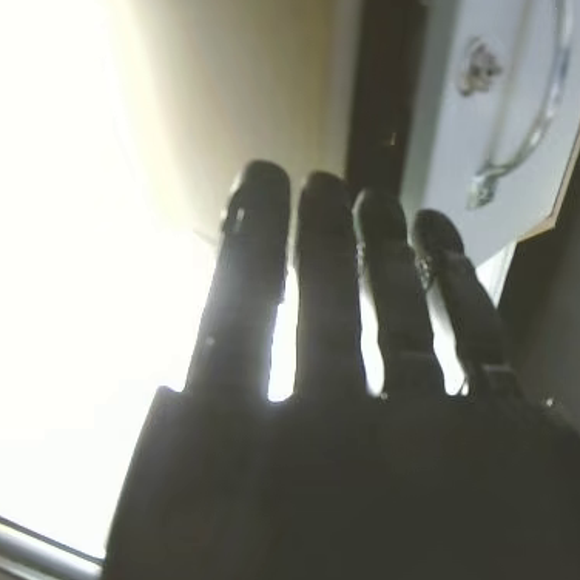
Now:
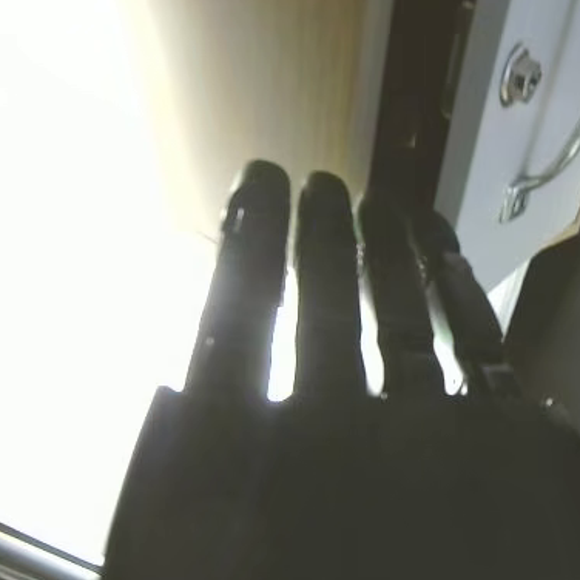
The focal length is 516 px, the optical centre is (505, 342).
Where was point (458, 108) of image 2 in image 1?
[419, 98]
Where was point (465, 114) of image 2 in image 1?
[425, 104]
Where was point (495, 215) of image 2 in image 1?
[463, 202]
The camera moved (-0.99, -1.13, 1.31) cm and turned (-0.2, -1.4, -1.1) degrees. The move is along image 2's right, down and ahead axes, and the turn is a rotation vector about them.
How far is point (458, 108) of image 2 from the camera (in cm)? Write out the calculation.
Match in image 1: (419, 98)
Lens distortion: small
Corrected for the turn = (419, 98) rotated by (0.2, 1.4, 1.1) degrees = (436, 95)
Shift in x = 436 - 458 = -22 px
Pixels from centre = 436 - 505 = -69 px
Depth = (focal length · move right - pixels from centre · move ahead) / shift = (516 · (-0.99) - (-69) · 1.31) / (-22) = (-510.84 - (-90.39)) / (-22) = -420.45 / (-22) = 19.1 cm
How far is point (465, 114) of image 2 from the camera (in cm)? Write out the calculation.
Match in image 1: (425, 104)
Lens distortion: small
Corrected for the turn = (425, 104) rotated by (0.2, 1.4, 1.1) degrees = (442, 101)
Shift in x = 442 - 465 = -23 px
Pixels from centre = 442 - 505 = -63 px
Depth = (focal length · move right - pixels from centre · move ahead) / shift = (516 · (-0.99) - (-63) · 1.31) / (-23) = (-510.84 - (-82.53)) / (-23) = -428.31 / (-23) = 18.6 cm
